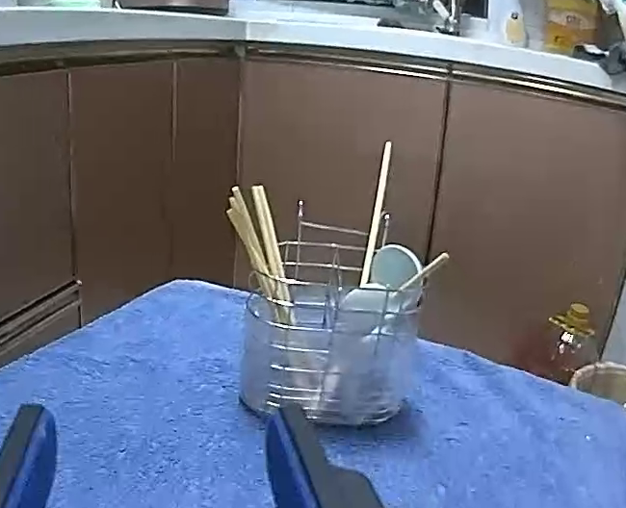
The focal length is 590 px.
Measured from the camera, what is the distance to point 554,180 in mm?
1138

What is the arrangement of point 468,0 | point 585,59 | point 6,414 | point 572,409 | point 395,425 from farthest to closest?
point 468,0
point 585,59
point 572,409
point 395,425
point 6,414

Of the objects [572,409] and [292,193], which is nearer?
[572,409]

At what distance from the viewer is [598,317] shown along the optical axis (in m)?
1.193

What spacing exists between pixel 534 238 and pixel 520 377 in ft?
2.161

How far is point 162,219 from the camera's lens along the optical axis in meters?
1.022

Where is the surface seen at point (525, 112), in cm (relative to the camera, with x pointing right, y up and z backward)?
(43.8, 27.7, -111.5)

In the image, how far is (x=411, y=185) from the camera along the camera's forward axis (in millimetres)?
1229

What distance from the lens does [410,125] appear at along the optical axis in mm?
1190

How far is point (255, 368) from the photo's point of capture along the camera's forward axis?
1.574ft

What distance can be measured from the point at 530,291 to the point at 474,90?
430mm

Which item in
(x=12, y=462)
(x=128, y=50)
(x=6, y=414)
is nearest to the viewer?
(x=12, y=462)

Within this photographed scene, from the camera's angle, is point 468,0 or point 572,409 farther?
point 468,0

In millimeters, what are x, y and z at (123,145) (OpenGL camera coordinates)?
(-284, 168, -858)

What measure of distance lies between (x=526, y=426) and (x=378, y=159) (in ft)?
2.618

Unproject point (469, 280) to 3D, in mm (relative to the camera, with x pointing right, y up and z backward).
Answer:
(343, -55, -1255)

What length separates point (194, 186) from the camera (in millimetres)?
1126

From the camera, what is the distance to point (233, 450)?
17.56 inches

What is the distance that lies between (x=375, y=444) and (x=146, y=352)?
0.799 feet

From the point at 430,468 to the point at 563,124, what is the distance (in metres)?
0.877

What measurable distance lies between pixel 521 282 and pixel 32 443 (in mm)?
1238

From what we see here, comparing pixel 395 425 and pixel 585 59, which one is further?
pixel 585 59

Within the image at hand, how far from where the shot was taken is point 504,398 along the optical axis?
559 mm
